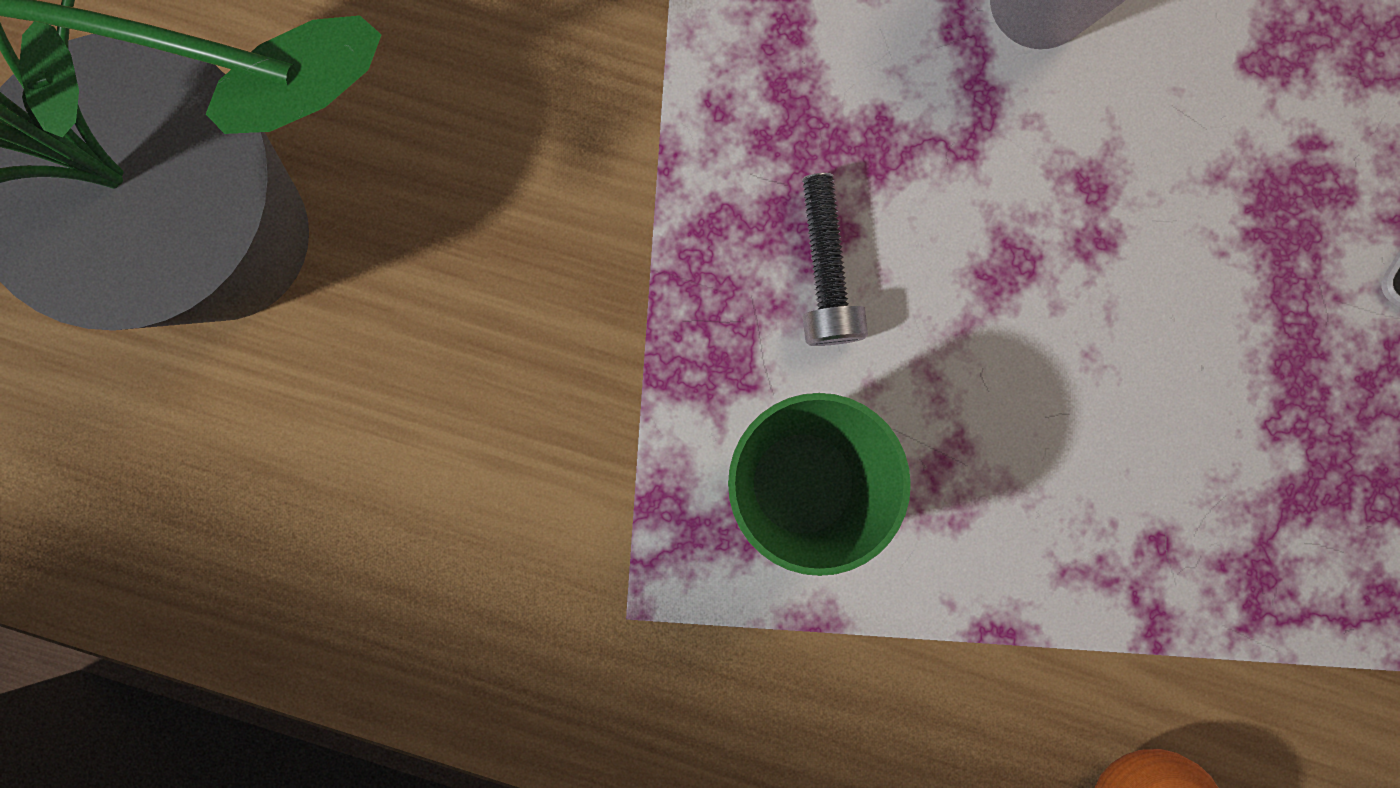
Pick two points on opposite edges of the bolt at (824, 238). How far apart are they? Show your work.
Real size ≈ 8.5 cm
Edges: (816, 173), (837, 344)
Apparent size = √((837 − 816)² + (344 − 173)²) = 172 px
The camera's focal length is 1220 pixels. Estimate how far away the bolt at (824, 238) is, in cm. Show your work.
Depth = focal length × real size ÷ apparent size = 1220 × 8.5 ÷ 172 = 60.3 cm
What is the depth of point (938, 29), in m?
0.619
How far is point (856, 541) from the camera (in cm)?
54.2
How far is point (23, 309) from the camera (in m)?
0.608
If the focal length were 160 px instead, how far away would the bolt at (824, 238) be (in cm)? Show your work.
Depth = focal length × real size ÷ apparent size = 160 × 8.5 ÷ 172 = 7.9 cm
